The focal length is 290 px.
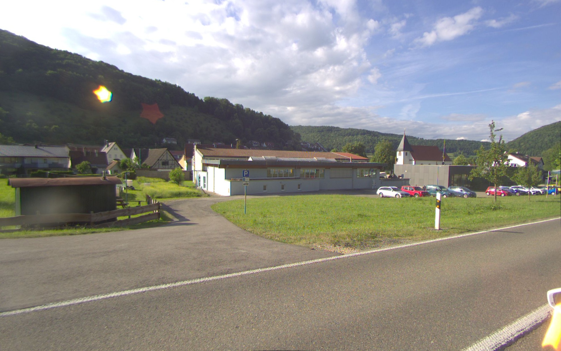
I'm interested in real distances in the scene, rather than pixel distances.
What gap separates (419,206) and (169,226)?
14.7 metres

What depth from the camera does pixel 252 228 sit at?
10.7 m

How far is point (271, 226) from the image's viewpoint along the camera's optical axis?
10.6 meters

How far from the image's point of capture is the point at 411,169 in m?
69.5

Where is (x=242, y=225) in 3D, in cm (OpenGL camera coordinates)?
(-164, -186, -1175)

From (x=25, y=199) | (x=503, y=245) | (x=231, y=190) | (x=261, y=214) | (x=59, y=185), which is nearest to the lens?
(x=503, y=245)

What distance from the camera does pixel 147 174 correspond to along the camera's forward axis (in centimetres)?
7354

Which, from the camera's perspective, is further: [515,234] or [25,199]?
[25,199]

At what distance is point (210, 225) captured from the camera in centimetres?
1106

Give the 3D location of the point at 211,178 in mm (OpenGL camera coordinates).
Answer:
(-12480, -188, -50293)

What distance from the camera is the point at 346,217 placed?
13210 mm

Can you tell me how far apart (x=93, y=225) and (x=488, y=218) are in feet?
49.9

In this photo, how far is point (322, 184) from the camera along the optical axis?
50.5 meters

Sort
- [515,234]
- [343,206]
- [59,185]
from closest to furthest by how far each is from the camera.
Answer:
[515,234] < [59,185] < [343,206]

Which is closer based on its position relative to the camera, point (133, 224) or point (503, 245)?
point (503, 245)

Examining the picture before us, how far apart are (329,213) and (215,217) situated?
6118mm

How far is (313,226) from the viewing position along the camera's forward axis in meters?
10.5

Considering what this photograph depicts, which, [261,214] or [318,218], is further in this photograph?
[261,214]

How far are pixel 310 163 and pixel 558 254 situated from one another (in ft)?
143

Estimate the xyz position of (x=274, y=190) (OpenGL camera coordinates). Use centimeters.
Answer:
(-125, -190, -4372)

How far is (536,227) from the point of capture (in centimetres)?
896

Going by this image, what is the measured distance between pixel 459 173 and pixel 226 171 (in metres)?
51.7

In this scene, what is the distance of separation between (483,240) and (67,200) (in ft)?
47.6
